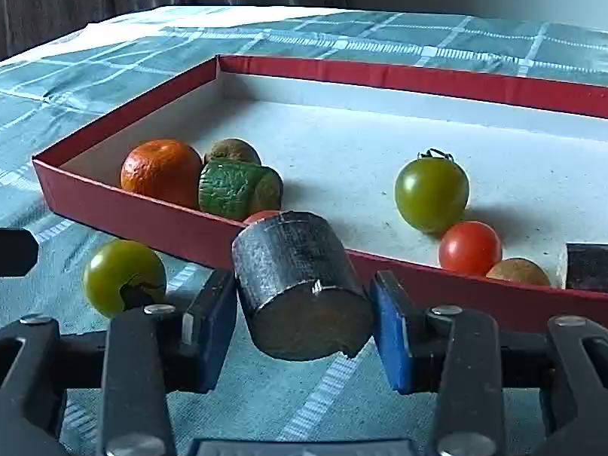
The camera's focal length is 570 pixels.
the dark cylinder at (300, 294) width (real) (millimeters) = 25
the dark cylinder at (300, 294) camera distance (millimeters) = 112
